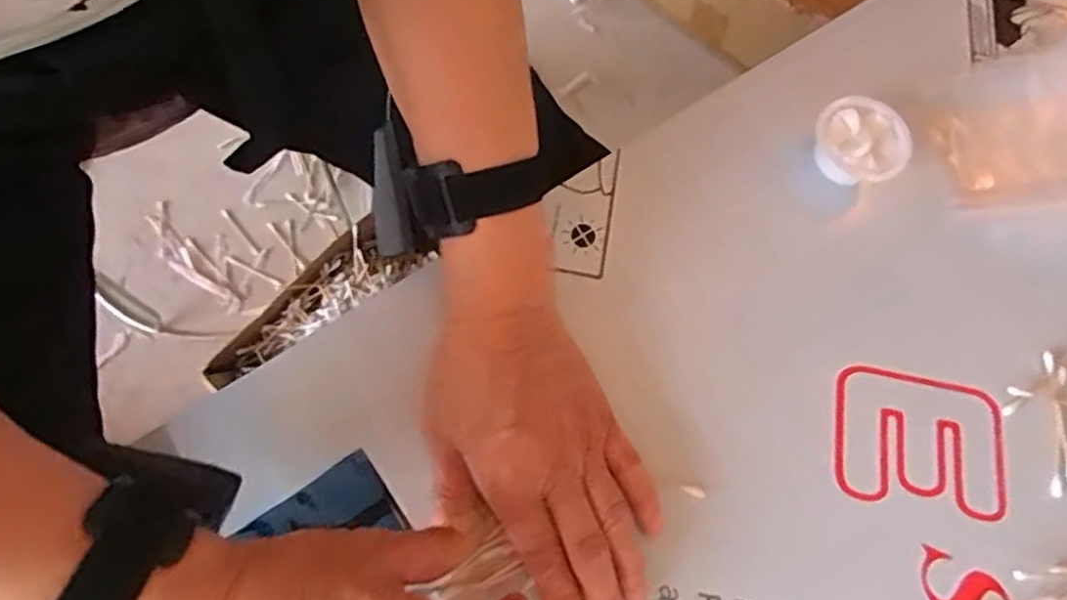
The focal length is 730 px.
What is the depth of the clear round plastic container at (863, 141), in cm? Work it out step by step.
Endpoints: (814, 141), (913, 141)
Real span ≈ 5.9 cm
Apparent span = 913 - 814 = 99 px
Distance from the camera = focal length * real span / apparent span = 730 * 5.9 / 99 = 43.5 cm
